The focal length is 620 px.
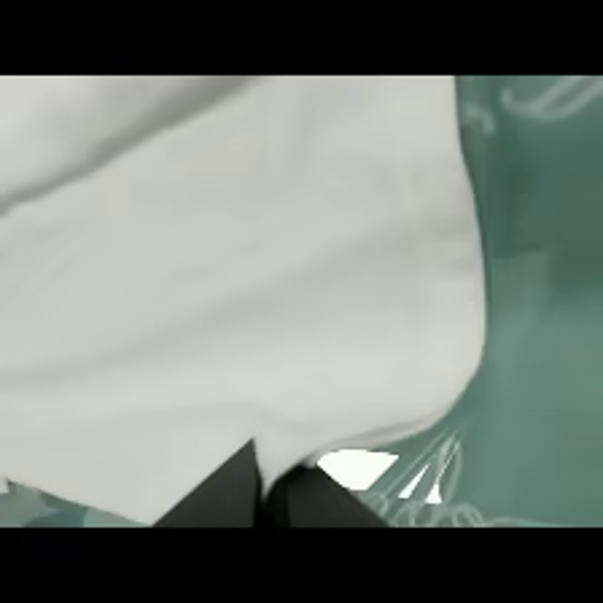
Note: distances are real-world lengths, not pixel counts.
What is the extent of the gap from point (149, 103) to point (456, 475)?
17.0 centimetres

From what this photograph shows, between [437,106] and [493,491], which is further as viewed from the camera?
[493,491]

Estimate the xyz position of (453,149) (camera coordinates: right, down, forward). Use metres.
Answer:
(0.051, -0.050, 0.166)

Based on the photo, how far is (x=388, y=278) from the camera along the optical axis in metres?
0.201

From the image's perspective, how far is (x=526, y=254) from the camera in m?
0.164

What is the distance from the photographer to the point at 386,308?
8.10 inches

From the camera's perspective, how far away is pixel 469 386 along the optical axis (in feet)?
0.637

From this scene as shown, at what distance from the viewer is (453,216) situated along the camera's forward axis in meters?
0.176

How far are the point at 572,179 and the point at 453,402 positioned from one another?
0.080 m

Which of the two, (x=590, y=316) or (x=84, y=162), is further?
(x=84, y=162)

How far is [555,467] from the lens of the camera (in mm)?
185

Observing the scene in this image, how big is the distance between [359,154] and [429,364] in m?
0.071

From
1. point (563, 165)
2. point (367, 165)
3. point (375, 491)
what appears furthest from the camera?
point (375, 491)

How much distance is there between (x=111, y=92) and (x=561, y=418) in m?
0.191

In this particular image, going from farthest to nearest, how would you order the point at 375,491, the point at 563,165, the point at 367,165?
the point at 375,491, the point at 367,165, the point at 563,165

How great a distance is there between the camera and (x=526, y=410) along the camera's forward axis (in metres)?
0.183

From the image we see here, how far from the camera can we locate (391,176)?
0.181 metres

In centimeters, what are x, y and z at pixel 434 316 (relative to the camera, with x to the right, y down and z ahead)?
(5.5, -0.6, 19.5)

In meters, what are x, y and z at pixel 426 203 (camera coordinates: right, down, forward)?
(0.048, -0.039, 0.180)

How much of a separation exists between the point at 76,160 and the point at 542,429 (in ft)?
0.675

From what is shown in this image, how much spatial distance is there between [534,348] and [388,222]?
0.056 metres

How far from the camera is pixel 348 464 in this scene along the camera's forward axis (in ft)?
0.802
